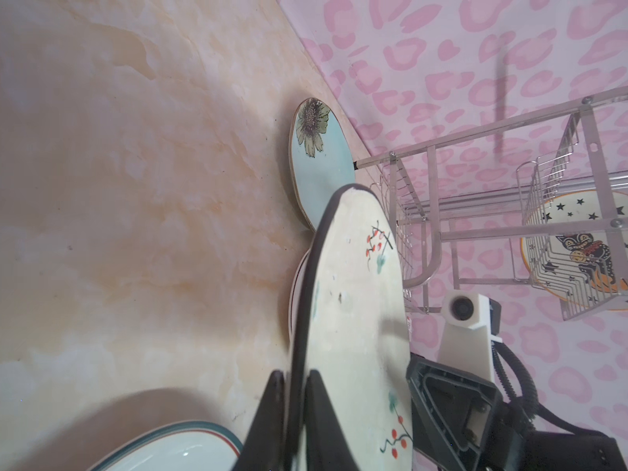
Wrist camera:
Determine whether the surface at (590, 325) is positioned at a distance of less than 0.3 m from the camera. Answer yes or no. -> no
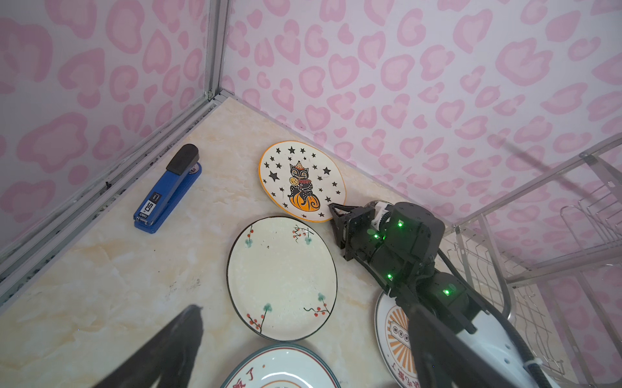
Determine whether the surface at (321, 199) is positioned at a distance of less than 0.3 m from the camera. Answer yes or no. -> no
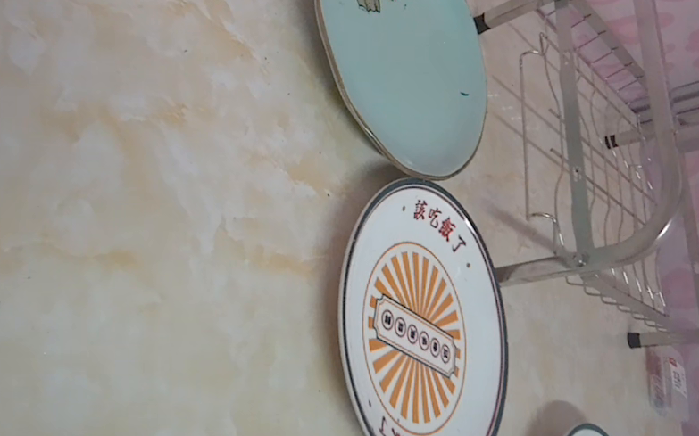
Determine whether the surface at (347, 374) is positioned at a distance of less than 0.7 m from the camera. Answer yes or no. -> yes
